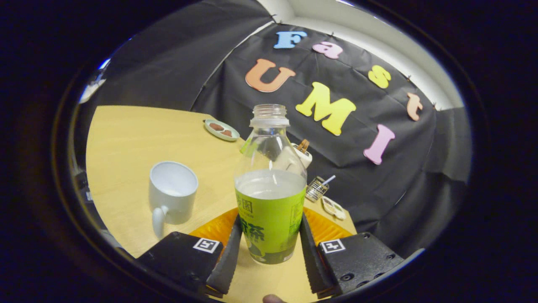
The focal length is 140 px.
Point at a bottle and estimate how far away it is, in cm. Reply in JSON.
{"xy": [270, 178], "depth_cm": 9.9}
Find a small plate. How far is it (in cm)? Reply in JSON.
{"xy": [217, 133], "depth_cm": 63.4}
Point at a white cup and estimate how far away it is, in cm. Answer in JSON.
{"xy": [174, 207], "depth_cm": 14.1}
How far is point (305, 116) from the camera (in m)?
0.79
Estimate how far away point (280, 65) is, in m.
0.77
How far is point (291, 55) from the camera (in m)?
0.75
